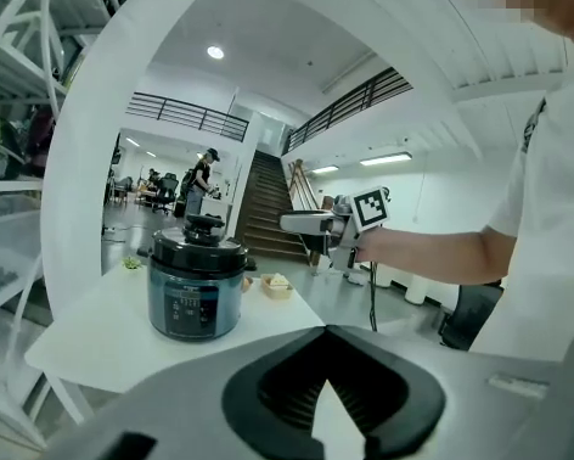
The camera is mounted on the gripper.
| nearest to cam (point (421, 295)|point (179, 90)) | point (421, 295) |
| point (483, 163) z-depth | 5.6 ft |
| less depth (point (435, 95) vs point (281, 93)) | point (435, 95) |
| nearer to lens (point (376, 174) / point (349, 236)) | point (349, 236) |
| direct distance point (376, 174)–point (421, 295) | 8.9 ft |
| est. distance point (349, 236) to point (435, 95) | 7.2 ft |
